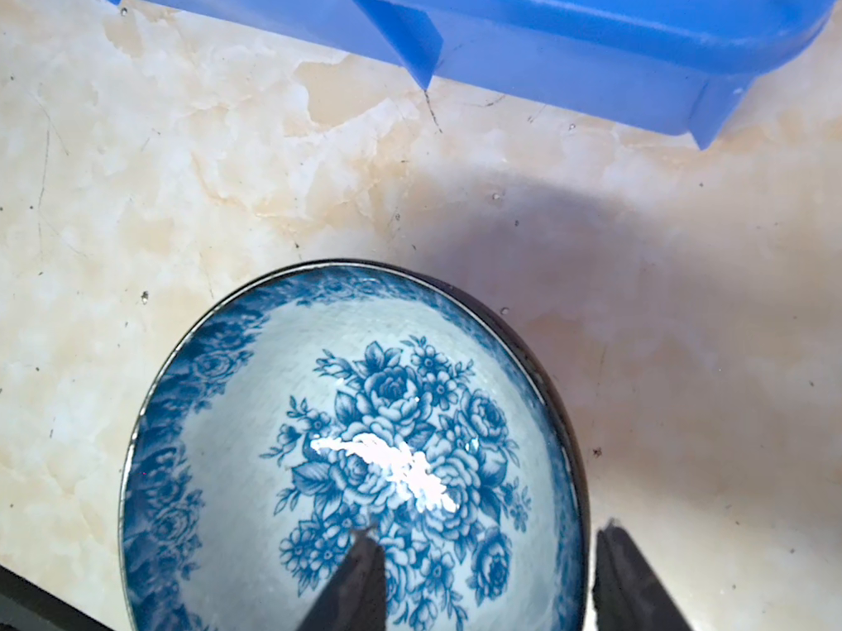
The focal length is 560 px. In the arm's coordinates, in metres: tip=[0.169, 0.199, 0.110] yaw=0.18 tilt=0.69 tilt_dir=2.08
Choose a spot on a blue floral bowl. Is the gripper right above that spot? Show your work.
Blue floral bowl: pixel (347, 403)
Spot straight below the gripper: (533, 484)
Error right in the picture: about -0.057 m
Error up in the picture: about 0.018 m
Picture right, in the arm's axes = (cos(yaw), sin(yaw)) = (cos(0.18), sin(0.18)) = (0.984, 0.179)
Picture up, in the arm's axes = (-sin(yaw), cos(yaw)) = (-0.179, 0.984)
Move = error right * picture right + error up * picture up = -0.057 * (0.984, 0.179) + 0.018 * (-0.179, 0.984) = (-0.059, 0.008) m
New position = tip + move = (0.169, 0.199) + (-0.059, 0.008) = (0.110, 0.207) m
Length of the move = sqrt((-0.059)^2 + 0.008^2) = 0.060 m
Lined up (within 0.02 m)? 0.060 >= 0.02, so no
